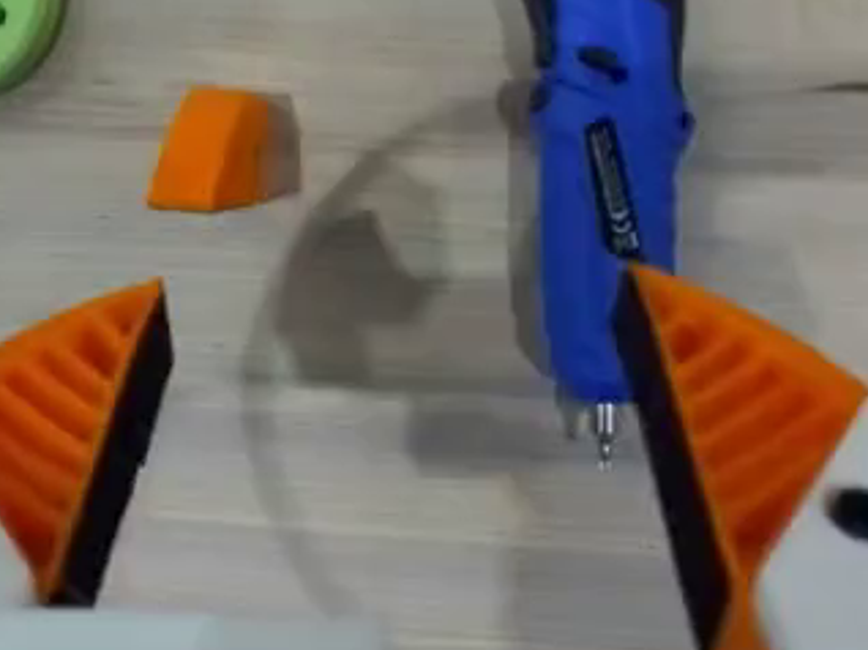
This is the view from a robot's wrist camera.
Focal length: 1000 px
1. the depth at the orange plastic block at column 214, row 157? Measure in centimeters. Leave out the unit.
29.8
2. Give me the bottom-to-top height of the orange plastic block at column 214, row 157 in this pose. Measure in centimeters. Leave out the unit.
8.9
